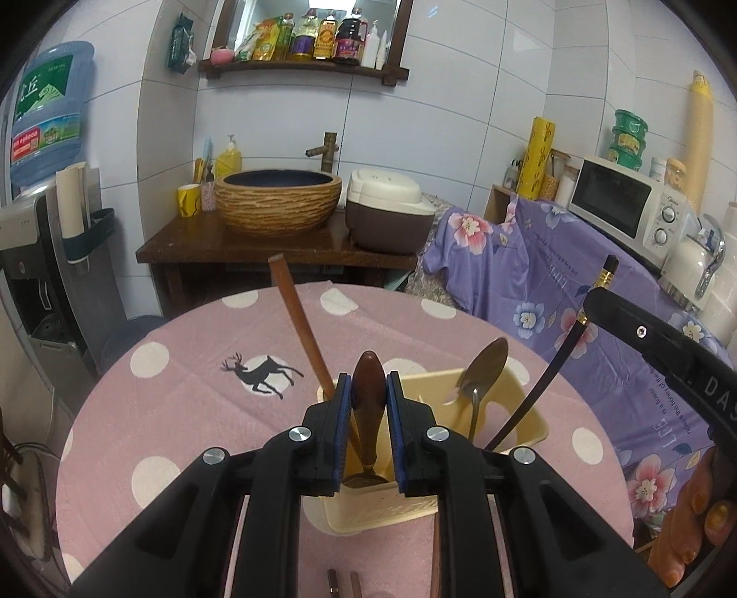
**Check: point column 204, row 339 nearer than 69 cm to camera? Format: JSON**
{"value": true}

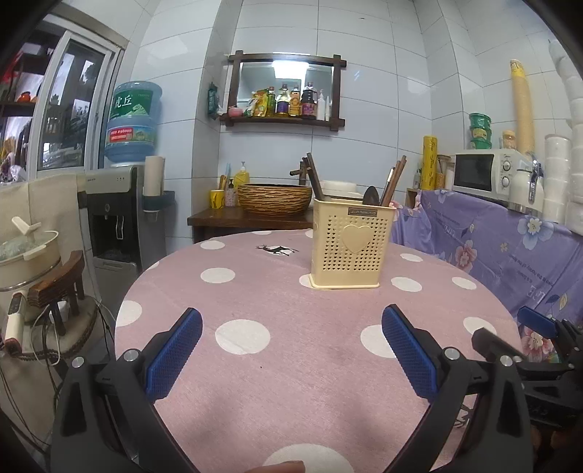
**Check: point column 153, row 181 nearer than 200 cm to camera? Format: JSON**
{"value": true}

